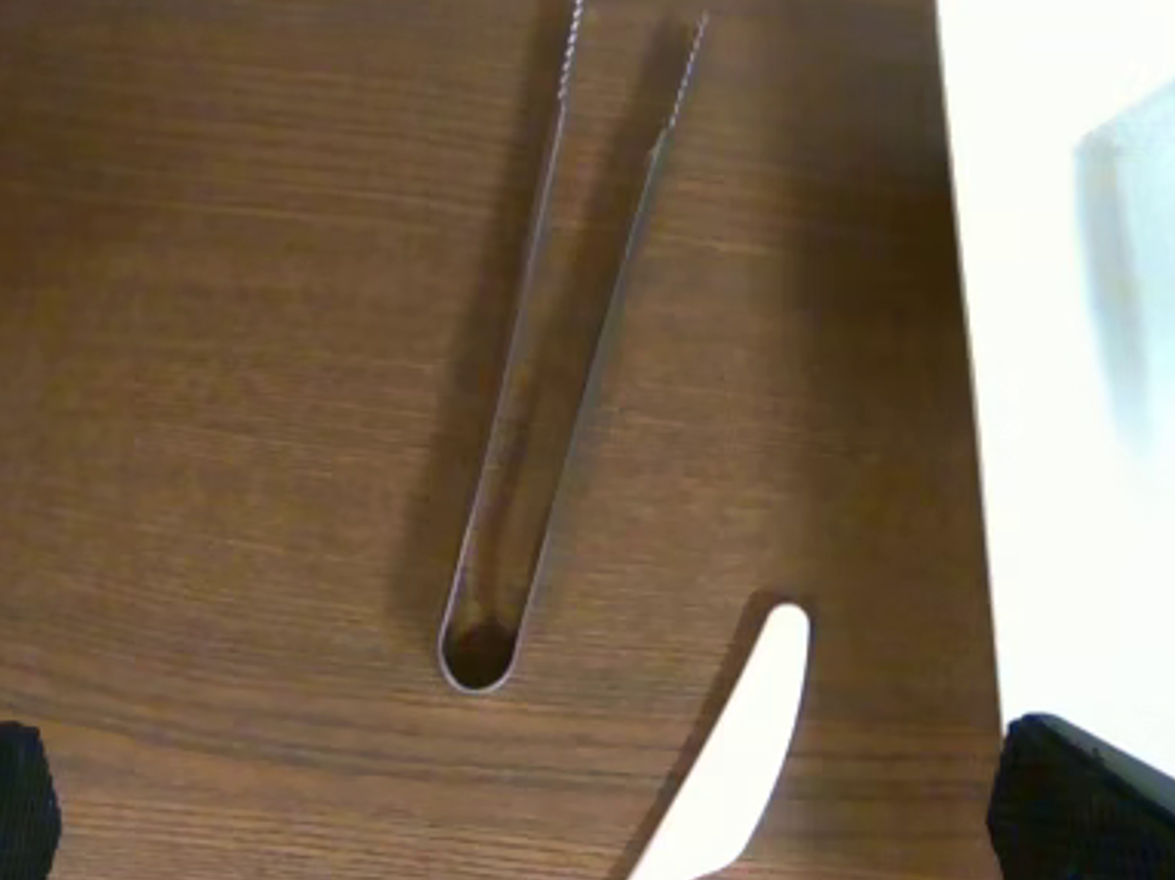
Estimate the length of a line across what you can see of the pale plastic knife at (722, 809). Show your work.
Actual size ~ 2.2 cm
Edges: (682, 787), (754, 827)
Apparent size = sqrt((754 - 682)**2 + (827 - 787)**2) = 82 px
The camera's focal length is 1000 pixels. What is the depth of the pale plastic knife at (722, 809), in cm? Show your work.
Distance = focal length * actual size / apparent size = 1000 * 2.2 / 82 = 26.8 cm
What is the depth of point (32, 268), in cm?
30.9
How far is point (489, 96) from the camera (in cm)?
33.0
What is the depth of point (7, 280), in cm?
30.7
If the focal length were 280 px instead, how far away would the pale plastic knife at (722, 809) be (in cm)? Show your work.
Distance = focal length * actual size / apparent size = 280 * 2.2 / 82 = 7.5 cm
